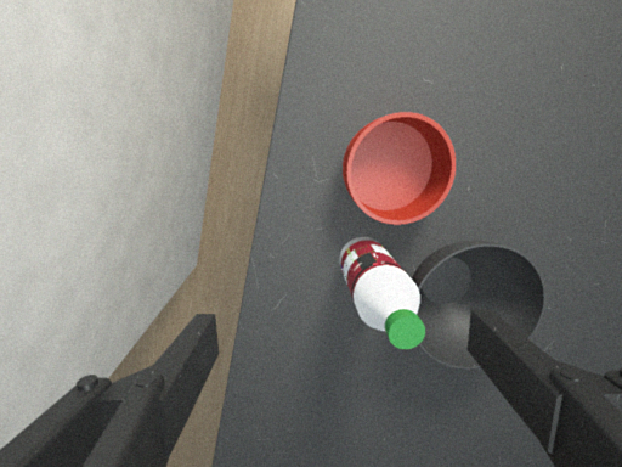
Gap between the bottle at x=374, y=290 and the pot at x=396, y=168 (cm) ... 3.2 cm
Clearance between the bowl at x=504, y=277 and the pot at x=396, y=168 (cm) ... 4.3 cm
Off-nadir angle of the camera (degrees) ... 16 degrees
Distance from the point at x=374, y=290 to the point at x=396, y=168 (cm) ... 17.1 cm
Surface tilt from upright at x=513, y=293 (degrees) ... 24 degrees
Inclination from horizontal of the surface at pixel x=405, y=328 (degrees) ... 0 degrees
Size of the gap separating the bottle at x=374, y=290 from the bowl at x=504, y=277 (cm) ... 1.2 cm
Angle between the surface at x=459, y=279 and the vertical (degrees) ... 90 degrees
